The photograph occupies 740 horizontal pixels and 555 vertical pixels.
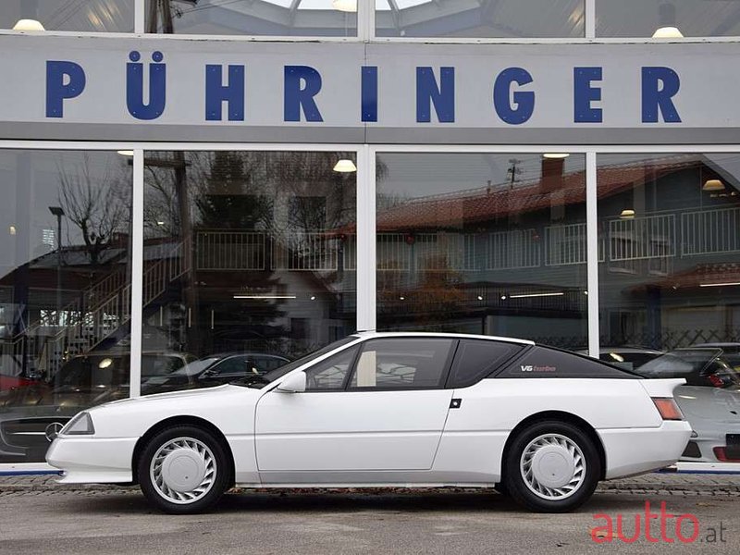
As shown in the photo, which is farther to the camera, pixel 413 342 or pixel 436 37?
pixel 436 37

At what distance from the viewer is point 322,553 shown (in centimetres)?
626

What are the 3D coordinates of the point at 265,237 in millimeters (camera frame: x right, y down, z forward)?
(-1126, -432, 10891)

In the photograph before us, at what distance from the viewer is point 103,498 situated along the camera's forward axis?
892cm

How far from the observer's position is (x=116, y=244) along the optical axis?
10.7m

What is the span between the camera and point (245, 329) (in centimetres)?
1072

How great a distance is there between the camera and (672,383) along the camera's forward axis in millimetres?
8078

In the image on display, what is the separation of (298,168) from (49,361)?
3.30 meters

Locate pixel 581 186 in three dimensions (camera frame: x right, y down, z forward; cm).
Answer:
(228, -98, 1098)

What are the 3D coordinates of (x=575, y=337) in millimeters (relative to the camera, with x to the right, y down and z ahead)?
(2189, 634, 10797)

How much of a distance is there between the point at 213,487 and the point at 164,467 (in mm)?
401

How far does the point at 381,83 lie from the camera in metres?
10.9

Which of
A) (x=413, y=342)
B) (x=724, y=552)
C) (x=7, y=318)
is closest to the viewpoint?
(x=724, y=552)

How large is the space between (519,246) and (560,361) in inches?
115

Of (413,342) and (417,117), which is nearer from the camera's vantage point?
(413,342)

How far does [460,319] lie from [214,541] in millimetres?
4712

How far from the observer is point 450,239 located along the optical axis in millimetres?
10945

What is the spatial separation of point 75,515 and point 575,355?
415 centimetres

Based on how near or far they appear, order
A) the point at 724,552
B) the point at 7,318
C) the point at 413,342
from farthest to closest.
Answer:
the point at 7,318 → the point at 413,342 → the point at 724,552

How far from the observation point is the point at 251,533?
6.98 metres

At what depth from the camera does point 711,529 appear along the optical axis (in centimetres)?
716

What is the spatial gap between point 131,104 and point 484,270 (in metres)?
4.13

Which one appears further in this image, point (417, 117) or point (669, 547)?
point (417, 117)
